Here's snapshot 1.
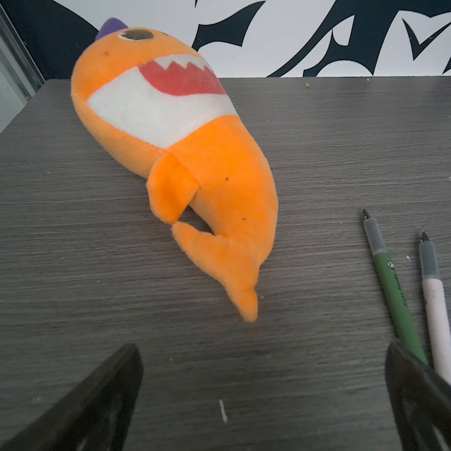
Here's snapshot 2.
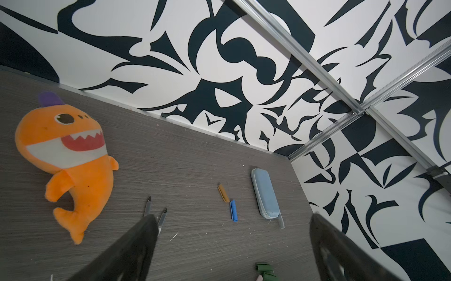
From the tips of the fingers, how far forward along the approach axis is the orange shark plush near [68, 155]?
6.5 in.

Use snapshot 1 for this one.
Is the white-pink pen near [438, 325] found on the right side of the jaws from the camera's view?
Yes.

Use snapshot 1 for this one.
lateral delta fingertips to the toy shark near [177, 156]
2.1 in left.

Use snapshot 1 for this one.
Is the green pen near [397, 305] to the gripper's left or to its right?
Right.

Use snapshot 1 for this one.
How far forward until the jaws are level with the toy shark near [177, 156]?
4.3 in.

